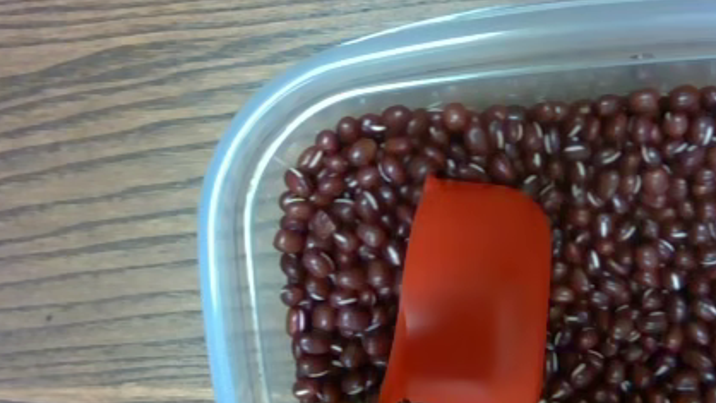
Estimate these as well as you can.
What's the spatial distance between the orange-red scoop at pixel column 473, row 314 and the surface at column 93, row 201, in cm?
15 centimetres
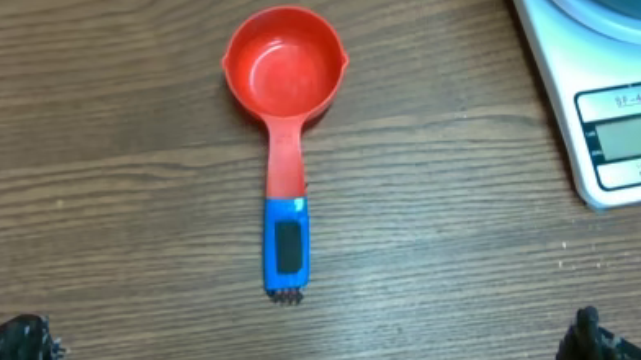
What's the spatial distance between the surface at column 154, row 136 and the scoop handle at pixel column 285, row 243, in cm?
10 centimetres
